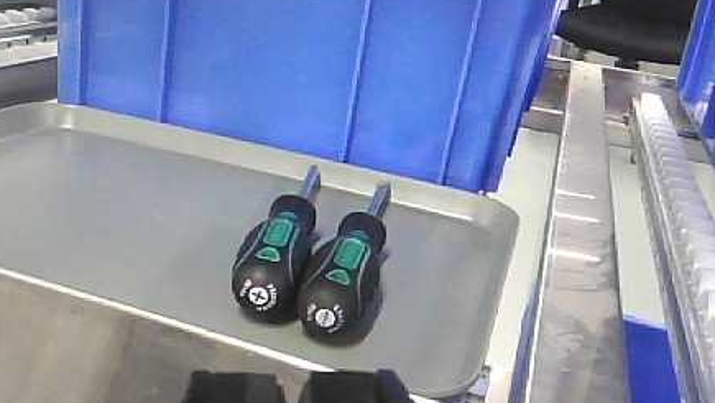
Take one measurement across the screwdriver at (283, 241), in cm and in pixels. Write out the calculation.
Real size ≈ 2.8 cm
Edge pixels: (250, 233), (309, 249)
Size in the image = √((309 − 250)² + (249 − 233)²) = 61 px
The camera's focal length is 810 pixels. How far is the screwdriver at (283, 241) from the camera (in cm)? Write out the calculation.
Depth = focal length × real size / size in the image = 810 × 2.8 / 61 = 37.2 cm
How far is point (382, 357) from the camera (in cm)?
33.4
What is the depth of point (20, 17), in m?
1.04
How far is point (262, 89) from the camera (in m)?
0.54
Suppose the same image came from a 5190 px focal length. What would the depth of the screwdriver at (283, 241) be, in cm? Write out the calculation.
Depth = focal length × real size / size in the image = 5190 × 2.8 / 61 = 238.2 cm
